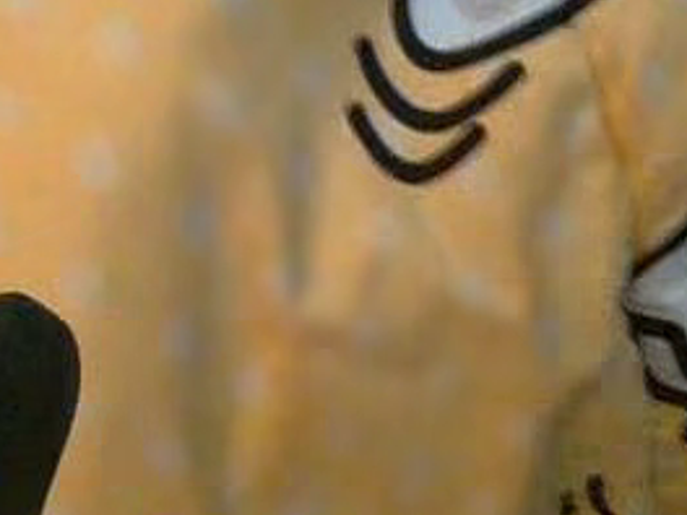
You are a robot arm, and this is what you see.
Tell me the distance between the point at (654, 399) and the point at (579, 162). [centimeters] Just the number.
7.9

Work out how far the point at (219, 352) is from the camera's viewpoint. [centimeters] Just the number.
24.0

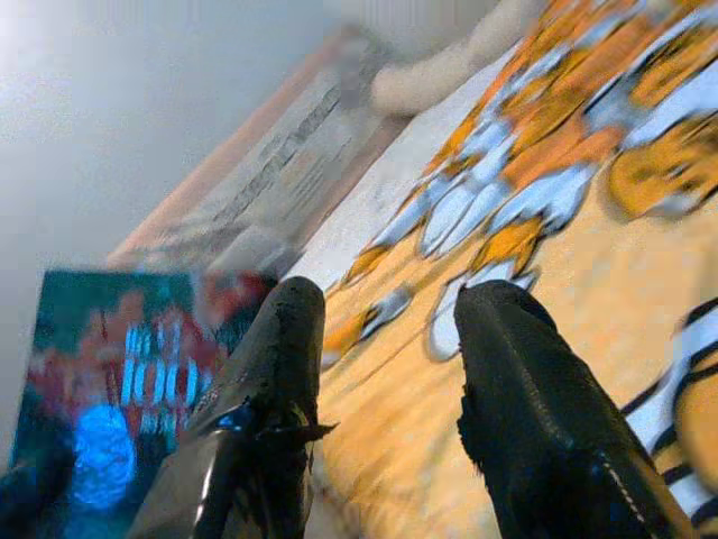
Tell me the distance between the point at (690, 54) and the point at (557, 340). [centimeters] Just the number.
52.3

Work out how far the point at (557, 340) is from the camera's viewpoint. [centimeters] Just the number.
7.6

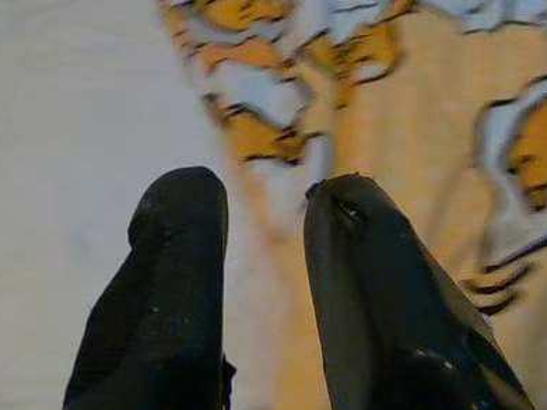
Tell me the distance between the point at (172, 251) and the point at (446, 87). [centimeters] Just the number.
42.4

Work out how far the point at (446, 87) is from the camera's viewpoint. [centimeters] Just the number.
45.6

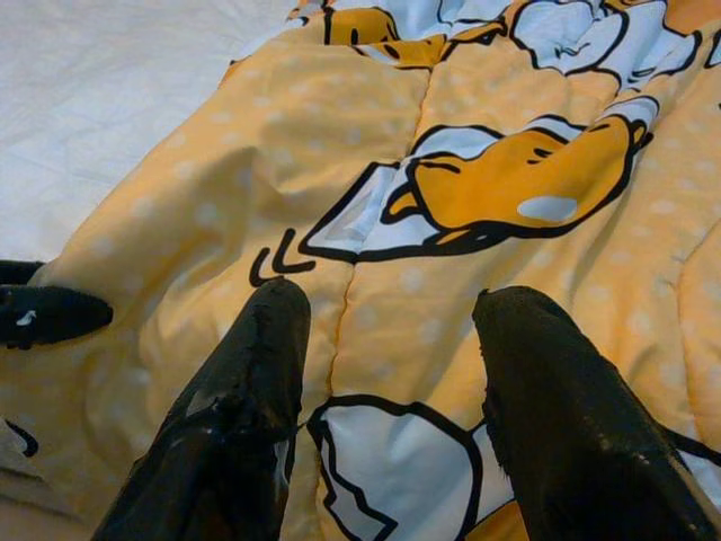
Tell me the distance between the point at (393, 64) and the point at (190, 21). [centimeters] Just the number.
32.6

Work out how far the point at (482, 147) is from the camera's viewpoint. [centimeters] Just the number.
29.9

